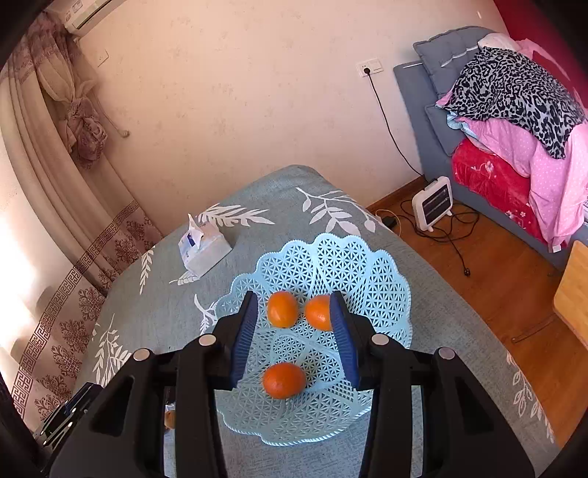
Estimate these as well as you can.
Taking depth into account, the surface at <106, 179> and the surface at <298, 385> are 130 centimeters apart.
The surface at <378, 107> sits 111 centimeters from the camera.
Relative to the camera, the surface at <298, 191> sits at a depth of 48 centimeters.
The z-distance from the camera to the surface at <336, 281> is 25 centimeters.
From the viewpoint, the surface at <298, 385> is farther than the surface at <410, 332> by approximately 4 centimeters.
